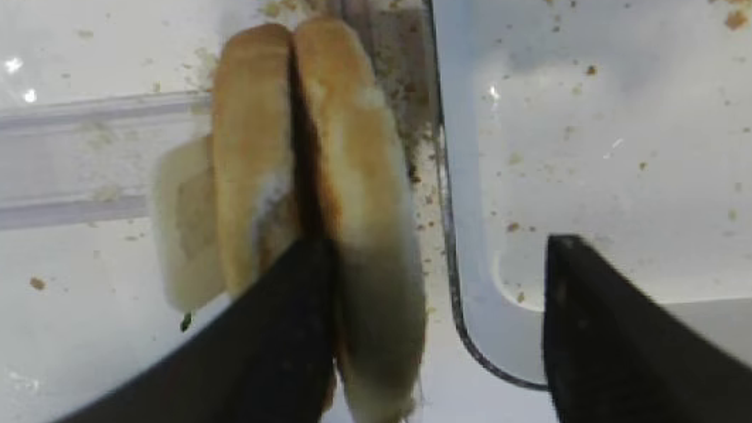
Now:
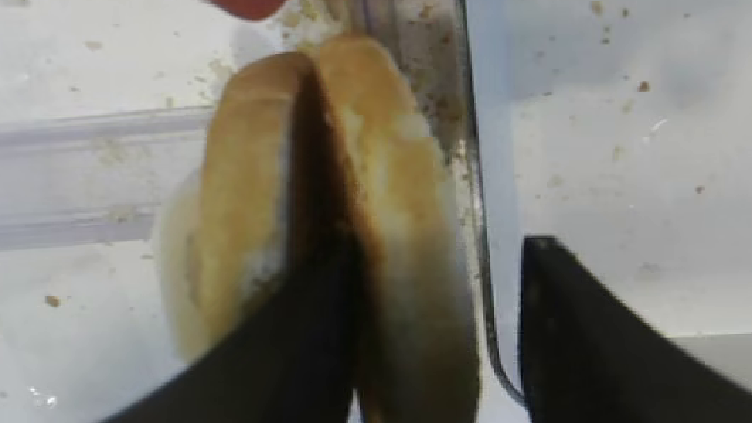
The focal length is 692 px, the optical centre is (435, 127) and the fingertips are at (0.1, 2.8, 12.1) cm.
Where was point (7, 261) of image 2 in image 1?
out of view
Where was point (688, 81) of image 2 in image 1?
[631, 65]
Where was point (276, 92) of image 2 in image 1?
[274, 48]
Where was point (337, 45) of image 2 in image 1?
[310, 27]
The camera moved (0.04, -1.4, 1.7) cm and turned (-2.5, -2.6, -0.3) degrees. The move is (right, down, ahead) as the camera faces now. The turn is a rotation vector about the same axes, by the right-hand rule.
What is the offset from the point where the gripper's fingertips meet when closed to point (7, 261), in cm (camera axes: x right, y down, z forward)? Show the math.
In image 1: out of view, so can't triangulate
Estimated depth: about 21.0 cm
Right of the camera: about -12.8 cm
Down from the camera: about 4.0 cm
From the fingertips = (right, down, depth) - fingertips = (-12.8, 4.0, 21.0) - (0.1, 2.8, 12.1) = (-12.9, 1.2, 8.9) cm
Between the fingers? no
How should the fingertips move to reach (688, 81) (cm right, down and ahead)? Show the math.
In image 1: (631, 65)
Lens distortion: small
With the camera's turn undone = (631, 65) rotated by (2.5, 2.6, 0.3) degrees = (667, 34)
Parallax in y = 34 - 81 = -47 px
Pixels from centre = 34 - 127 = -93 px
Depth = (focal length * move down - pixels from centre * move ahead) / parallax = (692 * (-1.4) - (-93) * 1.7) / (-47) = (-968.8 - (-158.1)) / (-47) = -810.7 / (-47) = 17.2 cm
Right of the camera = (x - centre x) * depth / focal length = (688 - 435) * 17.2 / 692 = 6.3 cm
Down from the camera = (y - centre y) * depth / focal length = (81 - 127) * 17.2 / 692 = -1.1 cm
From the fingertips = (right, down, depth) - fingertips = (6.3, -1.1, 17.2) - (0.1, 2.8, 12.1) = (6.2, -3.9, 5.1) cm
Between the fingers? no
